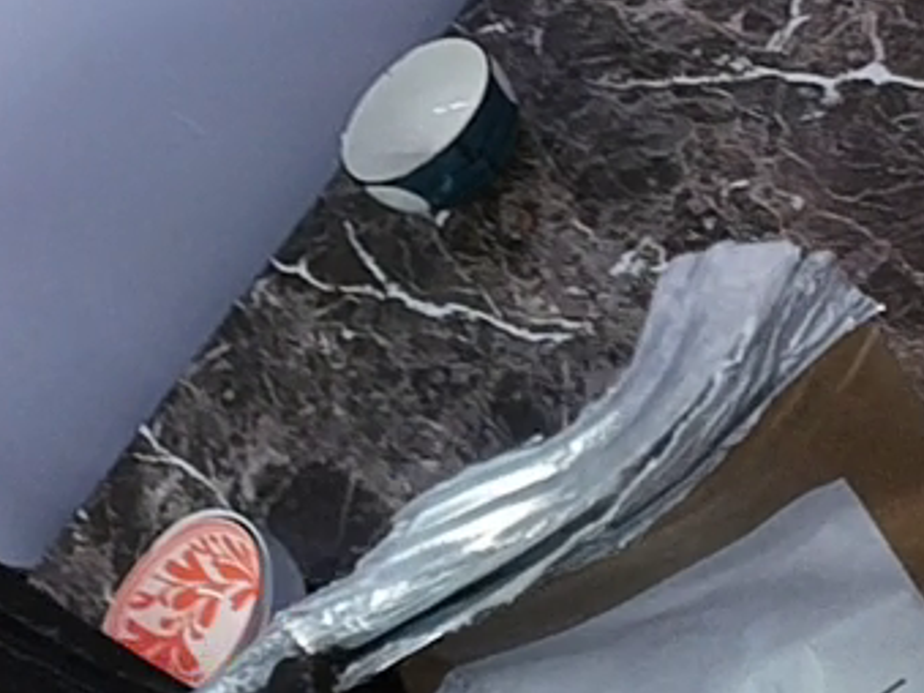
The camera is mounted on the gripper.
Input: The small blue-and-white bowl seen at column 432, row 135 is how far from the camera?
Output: 54.2 cm
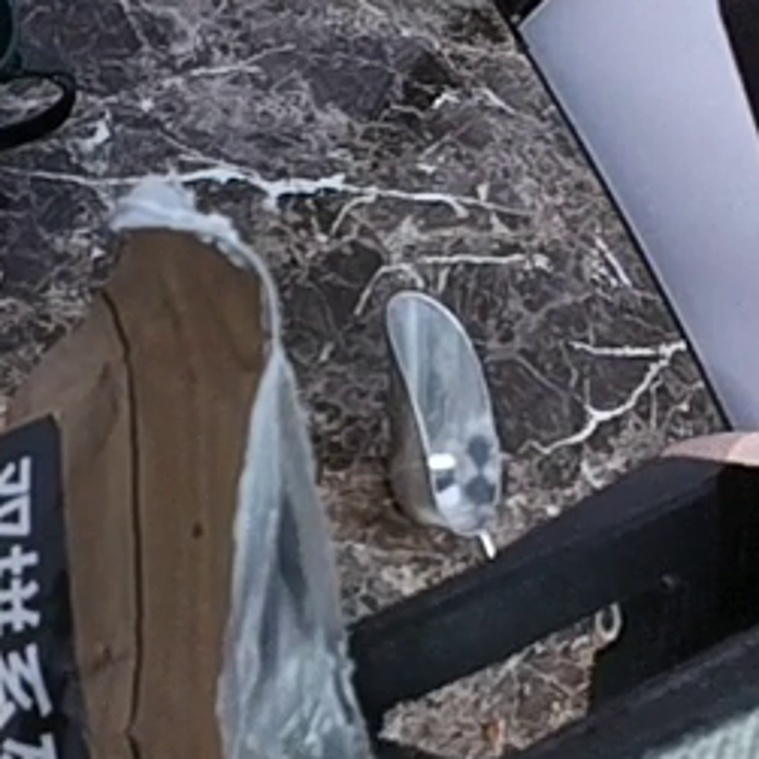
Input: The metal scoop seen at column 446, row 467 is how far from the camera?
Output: 46.4 cm
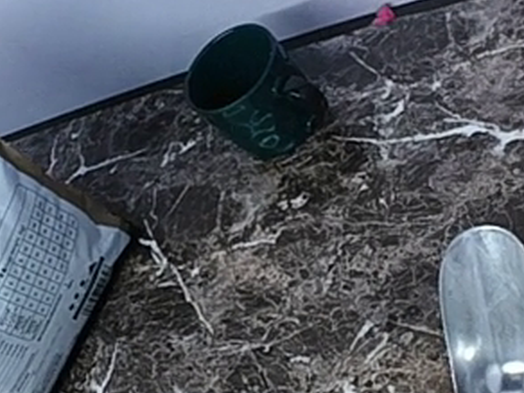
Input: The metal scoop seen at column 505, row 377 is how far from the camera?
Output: 29.5 cm
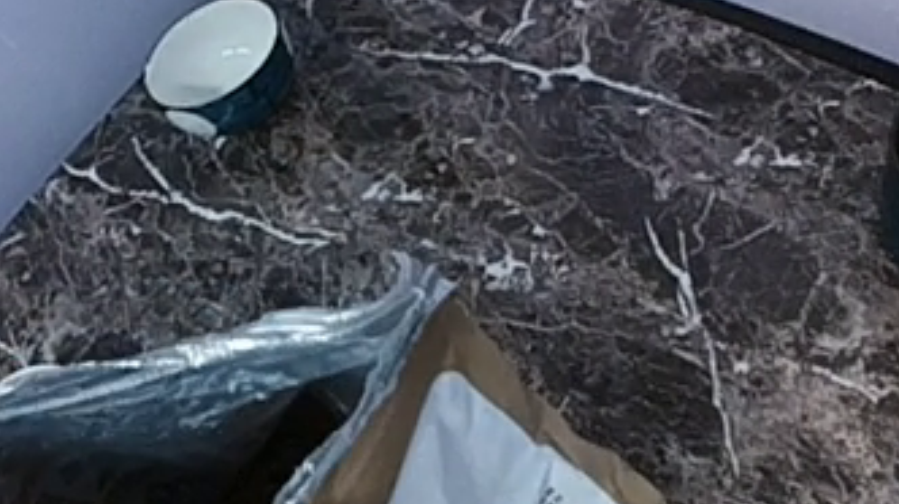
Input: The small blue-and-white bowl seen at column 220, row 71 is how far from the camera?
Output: 67.2 cm
